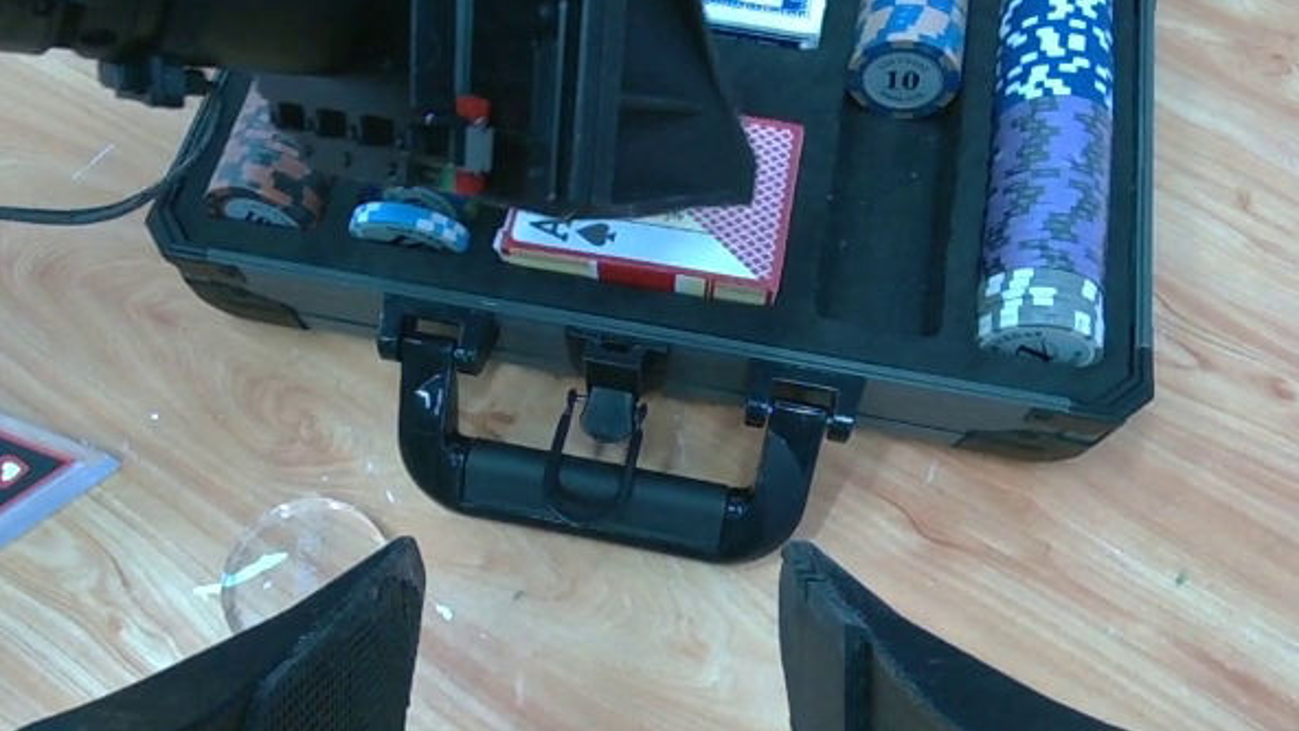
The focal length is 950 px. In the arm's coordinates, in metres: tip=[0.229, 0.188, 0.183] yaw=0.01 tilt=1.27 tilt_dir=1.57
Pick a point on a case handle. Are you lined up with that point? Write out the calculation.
Case handle: pixel (496, 481)
Going straight down, the gripper lands at: (619, 711)
Error right in the picture ≈ -0.041 m
Error up in the picture ≈ 0.071 m
Picture right, in the arm's axes = (cos(yaw), sin(yaw)) = (cos(0.01), sin(0.01)) = (1.000, 0.010)
Picture up, in the arm's axes = (-sin(yaw), cos(yaw)) = (-0.010, 1.000)
Move = error right × picture right + error up × picture up = -0.041 × (1.000, 0.010) + 0.071 × (-0.010, 1.000) = (-0.042, 0.071) m
New position = tip + move = (0.229, 0.188) + (-0.042, 0.071) = (0.187, 0.259) m
Length of the move = √((-0.042)² + 0.071²) = 0.082 m
Lined up (within 0.02 m)? 0.082 ≥ 0.02, so no
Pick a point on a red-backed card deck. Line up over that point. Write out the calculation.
Red-backed card deck: pixel (698, 251)
Going straight down, the gripper lands at: (619, 711)
Error right in the picture ≈ 0.025 m
Error up in the picture ≈ 0.134 m
Picture right, in the arm's axes = (cos(yaw), sin(yaw)) = (cos(0.01), sin(0.01)) = (1.000, 0.010)
Picture up, in the arm's axes = (-sin(yaw), cos(yaw)) = (-0.010, 1.000)
Move = error right × picture right + error up × picture up = 0.025 × (1.000, 0.010) + 0.134 × (-0.010, 1.000) = (0.024, 0.134) m
New position = tip + move = (0.229, 0.188) + (0.024, 0.134) = (0.253, 0.322) m
Length of the move = √(0.024² + 0.134²) = 0.136 m
Lined up to begin with (within 0.02 m)? 0.136 ≥ 0.02, so no
